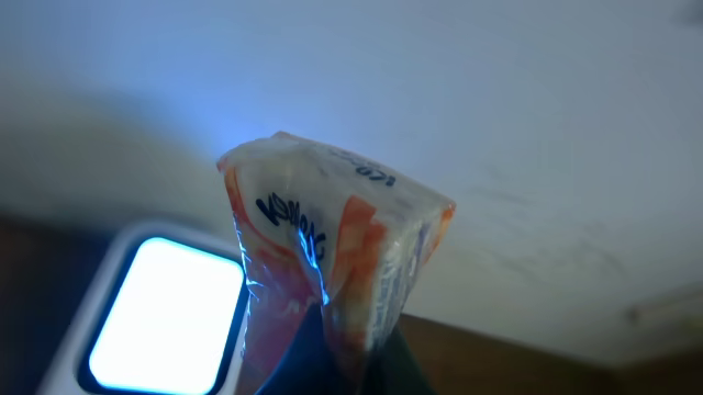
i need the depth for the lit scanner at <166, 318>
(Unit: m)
0.199
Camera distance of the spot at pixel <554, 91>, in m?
0.214
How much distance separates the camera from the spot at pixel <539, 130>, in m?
0.235
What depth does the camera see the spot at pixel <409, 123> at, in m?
0.225
